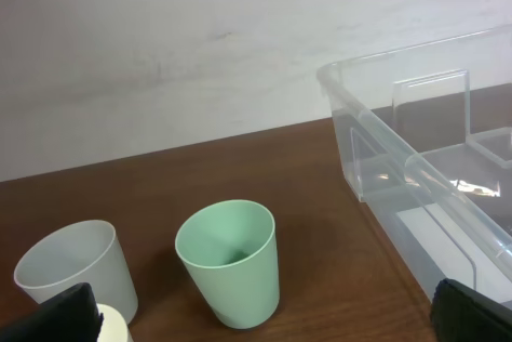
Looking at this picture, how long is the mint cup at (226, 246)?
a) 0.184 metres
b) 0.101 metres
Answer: b) 0.101 metres
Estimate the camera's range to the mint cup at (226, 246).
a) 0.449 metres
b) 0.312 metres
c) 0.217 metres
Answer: b) 0.312 metres
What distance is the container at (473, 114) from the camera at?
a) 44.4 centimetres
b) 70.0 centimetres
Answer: a) 44.4 centimetres
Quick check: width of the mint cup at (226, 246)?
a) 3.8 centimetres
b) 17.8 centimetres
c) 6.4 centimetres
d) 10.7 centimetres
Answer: c) 6.4 centimetres
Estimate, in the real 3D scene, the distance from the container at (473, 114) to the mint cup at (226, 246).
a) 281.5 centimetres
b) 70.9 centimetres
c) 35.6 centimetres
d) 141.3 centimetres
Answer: c) 35.6 centimetres
